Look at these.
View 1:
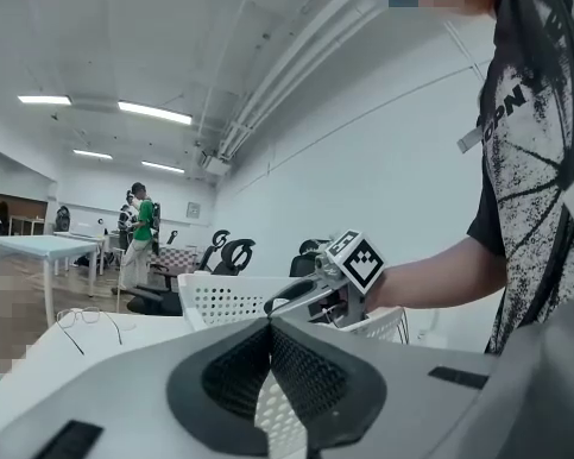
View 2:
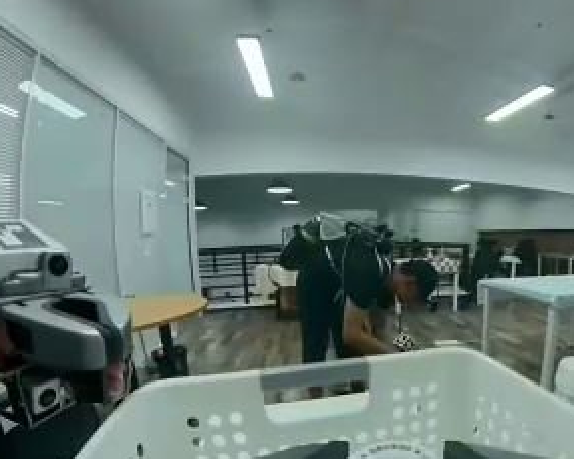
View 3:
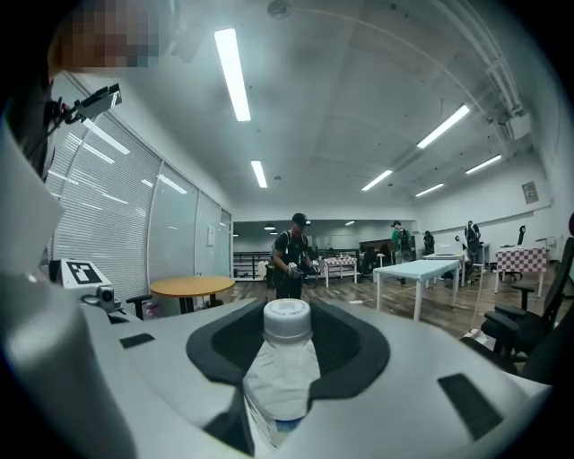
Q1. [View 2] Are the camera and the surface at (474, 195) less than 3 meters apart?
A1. No.

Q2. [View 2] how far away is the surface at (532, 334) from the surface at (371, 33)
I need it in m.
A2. 4.18 meters.

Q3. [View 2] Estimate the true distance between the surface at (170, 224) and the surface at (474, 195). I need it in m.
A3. 5.40 meters.

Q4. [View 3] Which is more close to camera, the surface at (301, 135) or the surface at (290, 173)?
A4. The surface at (301, 135).

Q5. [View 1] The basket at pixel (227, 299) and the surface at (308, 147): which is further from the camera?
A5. The surface at (308, 147).

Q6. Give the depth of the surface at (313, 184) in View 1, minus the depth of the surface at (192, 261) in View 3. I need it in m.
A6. -0.55 meters.

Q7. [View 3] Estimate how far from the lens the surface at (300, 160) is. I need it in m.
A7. 3.70 meters.

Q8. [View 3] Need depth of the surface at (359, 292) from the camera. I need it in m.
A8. 2.90 meters.

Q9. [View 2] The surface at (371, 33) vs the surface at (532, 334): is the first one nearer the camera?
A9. No.

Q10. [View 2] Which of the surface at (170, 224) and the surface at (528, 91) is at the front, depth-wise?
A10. The surface at (528, 91).

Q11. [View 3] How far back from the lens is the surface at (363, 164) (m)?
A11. 3.70 meters.

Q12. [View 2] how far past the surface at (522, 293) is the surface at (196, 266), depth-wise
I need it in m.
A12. 3.44 meters.

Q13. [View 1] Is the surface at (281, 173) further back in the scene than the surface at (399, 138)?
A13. Yes.

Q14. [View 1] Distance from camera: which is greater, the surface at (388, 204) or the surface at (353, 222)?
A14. The surface at (353, 222).

